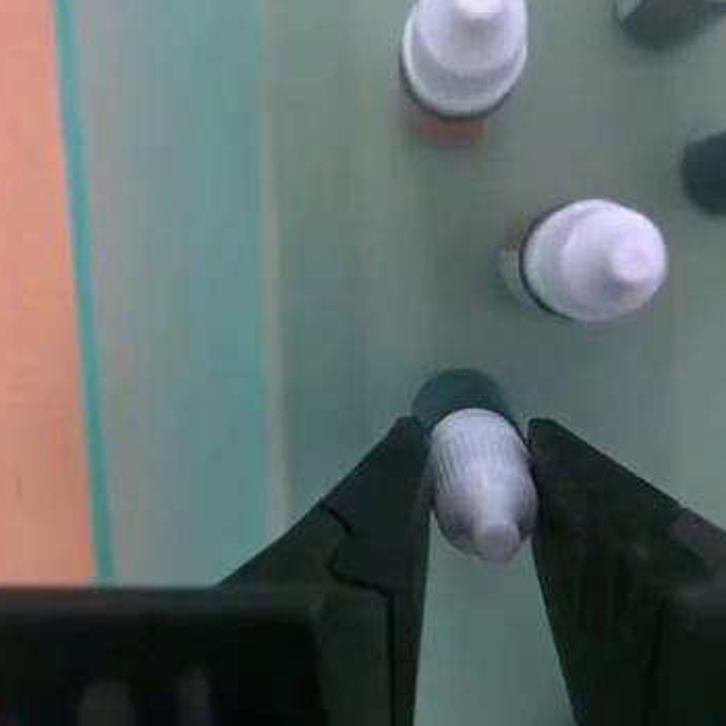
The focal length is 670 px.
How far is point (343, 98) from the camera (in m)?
0.123
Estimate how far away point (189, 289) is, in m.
0.126
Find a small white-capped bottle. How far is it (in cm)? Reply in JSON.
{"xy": [585, 258], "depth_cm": 8.8}
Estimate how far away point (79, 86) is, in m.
0.122
